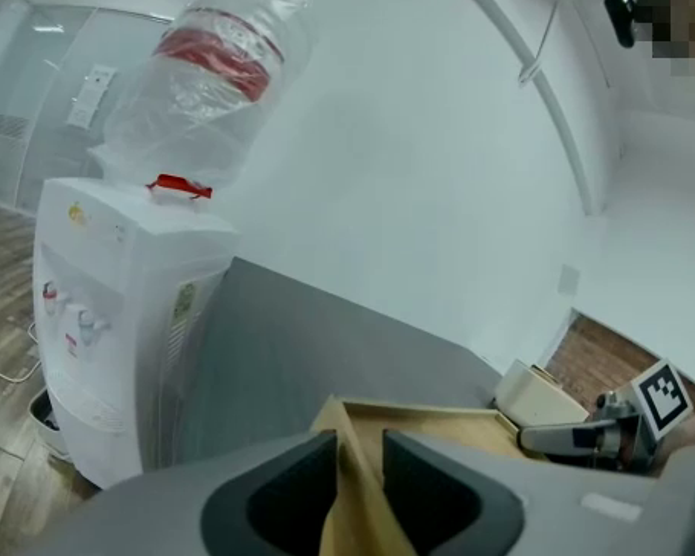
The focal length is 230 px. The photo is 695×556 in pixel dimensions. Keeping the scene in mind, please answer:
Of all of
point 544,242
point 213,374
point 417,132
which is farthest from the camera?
point 544,242

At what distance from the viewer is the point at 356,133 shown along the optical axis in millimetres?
591

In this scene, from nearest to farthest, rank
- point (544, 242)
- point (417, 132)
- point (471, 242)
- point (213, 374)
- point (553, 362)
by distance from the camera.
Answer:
point (213, 374)
point (417, 132)
point (471, 242)
point (544, 242)
point (553, 362)

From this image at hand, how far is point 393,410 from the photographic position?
0.425 feet

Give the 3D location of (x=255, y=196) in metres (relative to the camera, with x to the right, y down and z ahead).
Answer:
(-0.226, -0.208, 0.561)

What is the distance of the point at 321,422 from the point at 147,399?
1.345 feet

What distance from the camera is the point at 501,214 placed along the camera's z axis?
0.856 meters

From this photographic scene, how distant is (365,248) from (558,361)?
1609mm

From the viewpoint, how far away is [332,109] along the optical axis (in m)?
0.551

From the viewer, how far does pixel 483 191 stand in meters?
0.789

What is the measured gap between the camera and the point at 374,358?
1.347ft

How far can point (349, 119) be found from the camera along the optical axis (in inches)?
22.58

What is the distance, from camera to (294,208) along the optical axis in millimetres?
602

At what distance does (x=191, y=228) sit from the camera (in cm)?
31.0

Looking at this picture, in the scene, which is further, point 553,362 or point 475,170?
point 553,362

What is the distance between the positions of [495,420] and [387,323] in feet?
1.734

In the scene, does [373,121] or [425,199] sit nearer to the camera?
[373,121]

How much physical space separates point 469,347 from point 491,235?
1.873 ft

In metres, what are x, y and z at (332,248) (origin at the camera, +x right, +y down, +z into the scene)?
(-0.044, -0.086, 0.670)

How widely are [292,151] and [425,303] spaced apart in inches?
26.28

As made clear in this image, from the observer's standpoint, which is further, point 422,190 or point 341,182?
point 422,190

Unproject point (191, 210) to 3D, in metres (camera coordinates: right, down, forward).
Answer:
(-0.262, -0.123, 0.359)

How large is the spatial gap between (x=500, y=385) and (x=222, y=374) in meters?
0.544
